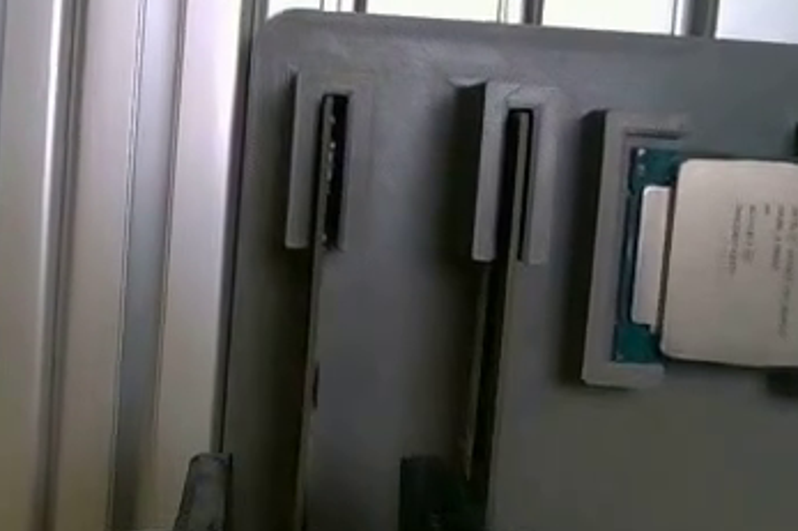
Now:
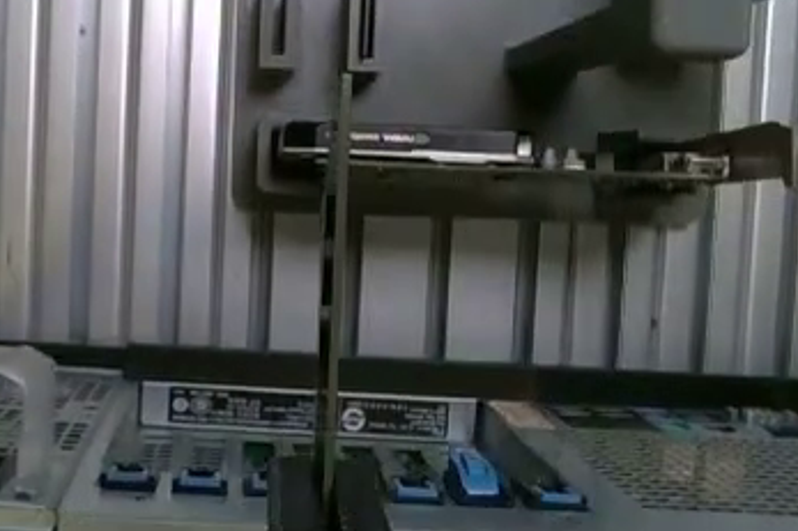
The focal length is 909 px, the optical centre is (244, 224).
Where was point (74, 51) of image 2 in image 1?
out of view
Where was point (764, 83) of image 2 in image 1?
out of view
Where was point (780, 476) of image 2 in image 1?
out of view
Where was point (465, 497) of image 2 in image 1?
out of view
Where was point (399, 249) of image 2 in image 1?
out of view
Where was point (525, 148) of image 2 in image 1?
out of view
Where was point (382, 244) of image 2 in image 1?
out of view
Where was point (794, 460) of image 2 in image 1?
out of view
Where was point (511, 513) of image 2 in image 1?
out of view
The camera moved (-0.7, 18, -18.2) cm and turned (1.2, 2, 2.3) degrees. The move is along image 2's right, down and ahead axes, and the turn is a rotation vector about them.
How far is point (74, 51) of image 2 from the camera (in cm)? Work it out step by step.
Match in image 1: out of view, so can't triangulate
Estimated depth ≈ 39.3 cm
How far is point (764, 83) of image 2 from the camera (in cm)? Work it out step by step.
Match in image 1: out of view, so can't triangulate
Estimated depth ≈ 40.3 cm
